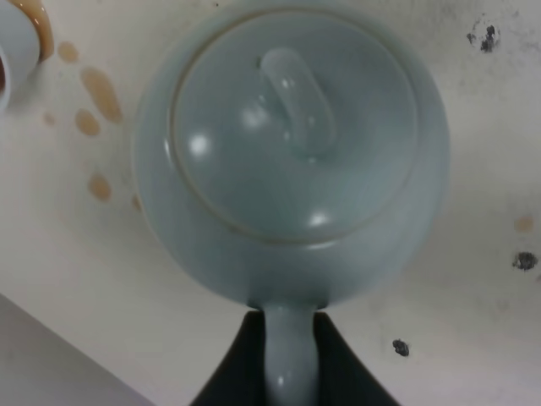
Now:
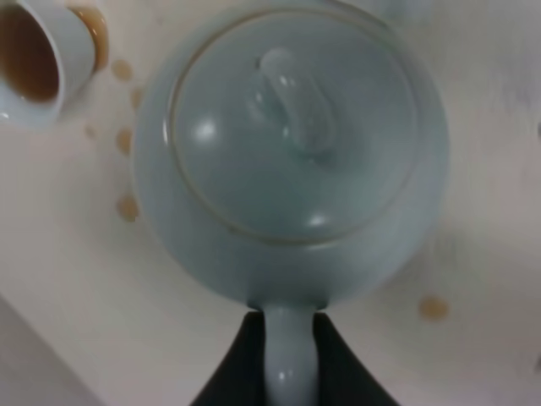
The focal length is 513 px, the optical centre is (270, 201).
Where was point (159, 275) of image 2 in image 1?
[140, 248]
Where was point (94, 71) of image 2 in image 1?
[41, 59]
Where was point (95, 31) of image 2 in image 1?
[37, 21]
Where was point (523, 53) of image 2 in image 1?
out of view
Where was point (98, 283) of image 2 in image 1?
[86, 266]
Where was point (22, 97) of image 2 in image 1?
out of view
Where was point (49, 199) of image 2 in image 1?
[25, 192]
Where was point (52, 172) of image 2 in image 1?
[23, 165]
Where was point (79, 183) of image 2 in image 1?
[49, 172]
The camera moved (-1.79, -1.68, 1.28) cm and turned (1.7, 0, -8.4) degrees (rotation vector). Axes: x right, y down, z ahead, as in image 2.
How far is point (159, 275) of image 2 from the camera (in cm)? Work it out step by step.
In image 1: (140, 248)
Lens distortion: small
Without the rotation = (140, 248) rotated by (-1.7, 0, 8.4) degrees = (133, 244)
Disparity in y = 244 - 275 = -31 px
Pixels from centre = 244 - 201 = 43 px
Depth = (focal length × move down - pixels from centre × move ahead) / disparity = (513 × (-1.68) - 43 × 1.28) / (-31) = (-861.84 - 55.04) / (-31) = -916.88 / (-31) = 29.6 cm
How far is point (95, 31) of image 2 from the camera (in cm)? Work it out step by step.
In image 1: (37, 21)
Lens distortion: small
Without the rotation = (37, 21) rotated by (-1.7, 0, 8.4) degrees = (67, 6)
Disparity in x = 67 - 95 = -28 px
Pixels from centre = 67 - 270 = -203 px
Depth = (focal length × move right - pixels from centre × move ahead) / disparity = (513 × (-1.79) - (-203) × 1.28) / (-28) = (-918.27 - (-259.84)) / (-28) = -658.43 / (-28) = 23.5 cm
